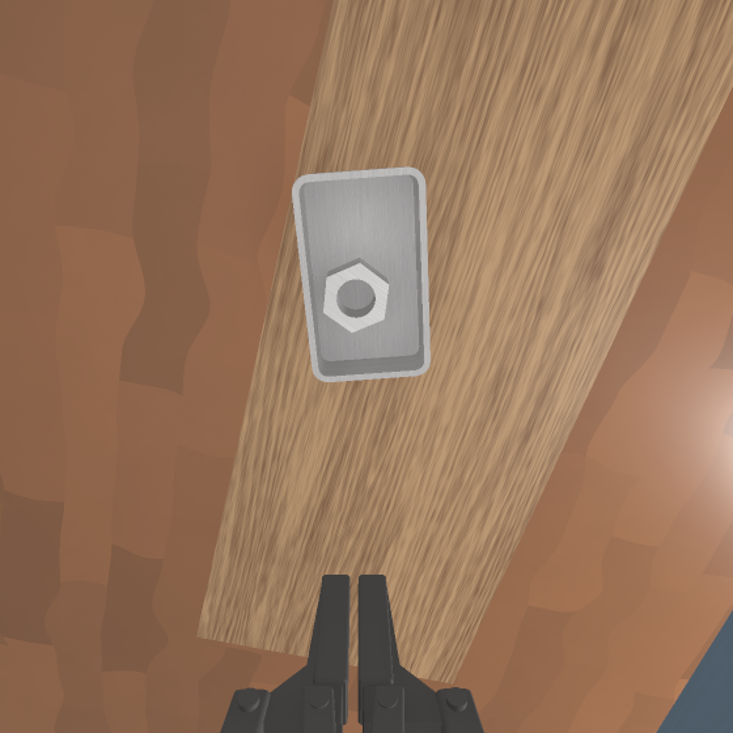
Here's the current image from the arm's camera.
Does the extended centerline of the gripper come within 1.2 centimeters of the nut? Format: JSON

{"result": false}

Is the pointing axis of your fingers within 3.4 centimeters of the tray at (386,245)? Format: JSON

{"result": false}

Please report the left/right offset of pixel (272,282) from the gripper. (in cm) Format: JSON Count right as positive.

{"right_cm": -5.4}

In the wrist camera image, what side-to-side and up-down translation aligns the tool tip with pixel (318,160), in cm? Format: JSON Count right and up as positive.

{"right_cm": -2.2, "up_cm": 12.3}

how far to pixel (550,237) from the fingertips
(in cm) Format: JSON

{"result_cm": 26.5}

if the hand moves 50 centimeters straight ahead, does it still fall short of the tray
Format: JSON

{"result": false}

